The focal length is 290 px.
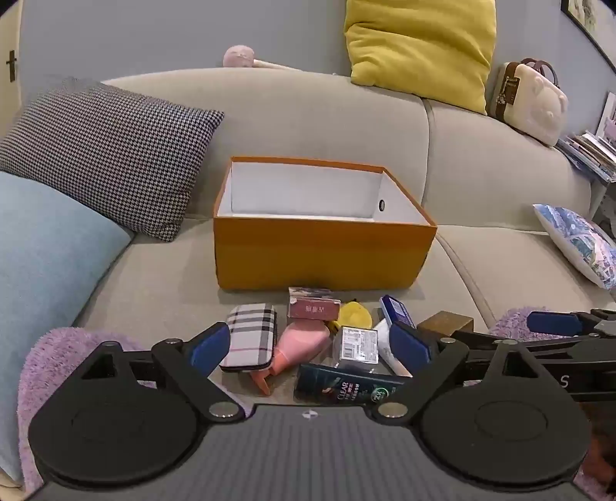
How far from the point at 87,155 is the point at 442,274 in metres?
0.652

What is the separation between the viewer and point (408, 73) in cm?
52.0

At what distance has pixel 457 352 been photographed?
0.277ft

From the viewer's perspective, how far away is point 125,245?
419 millimetres

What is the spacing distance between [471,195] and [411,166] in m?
0.198

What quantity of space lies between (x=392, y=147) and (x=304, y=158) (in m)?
0.209

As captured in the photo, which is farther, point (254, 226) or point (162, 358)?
point (254, 226)

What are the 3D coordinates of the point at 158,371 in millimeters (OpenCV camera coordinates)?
(-48, 37, 78)

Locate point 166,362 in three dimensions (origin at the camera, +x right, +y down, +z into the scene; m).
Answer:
(-0.044, 0.033, 0.077)

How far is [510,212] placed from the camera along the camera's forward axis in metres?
0.678

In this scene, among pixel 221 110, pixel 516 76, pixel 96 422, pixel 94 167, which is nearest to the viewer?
pixel 96 422

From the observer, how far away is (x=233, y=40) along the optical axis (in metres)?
0.535

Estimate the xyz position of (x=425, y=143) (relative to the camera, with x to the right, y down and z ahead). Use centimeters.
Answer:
(25.9, -25.1, 57.8)

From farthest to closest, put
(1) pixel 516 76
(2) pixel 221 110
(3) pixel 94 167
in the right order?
(1) pixel 516 76, (2) pixel 221 110, (3) pixel 94 167

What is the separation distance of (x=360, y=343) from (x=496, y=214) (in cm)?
64.3

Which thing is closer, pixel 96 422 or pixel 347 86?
pixel 96 422

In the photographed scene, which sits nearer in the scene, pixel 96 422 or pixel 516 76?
pixel 96 422

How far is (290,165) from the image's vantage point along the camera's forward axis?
49.3 centimetres

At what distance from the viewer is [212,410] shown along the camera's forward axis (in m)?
0.058

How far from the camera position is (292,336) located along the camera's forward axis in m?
0.289

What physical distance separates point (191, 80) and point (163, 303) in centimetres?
42.0

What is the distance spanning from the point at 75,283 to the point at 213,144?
349mm

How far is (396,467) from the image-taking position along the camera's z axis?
42 millimetres
